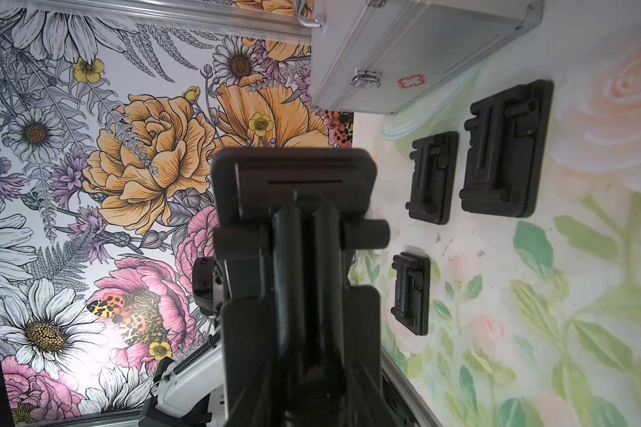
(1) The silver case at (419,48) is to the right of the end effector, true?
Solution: Yes.
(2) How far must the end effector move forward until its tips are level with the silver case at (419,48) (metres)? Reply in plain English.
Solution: The fingertips would draw level with the silver case at (419,48) after a forward move of 0.256m.
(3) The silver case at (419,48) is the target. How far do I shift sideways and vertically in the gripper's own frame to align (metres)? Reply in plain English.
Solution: The sideways and vertical offset from the gripper's axis to the silver case at (419,48) is 0.117m to the right and 0.132m up.
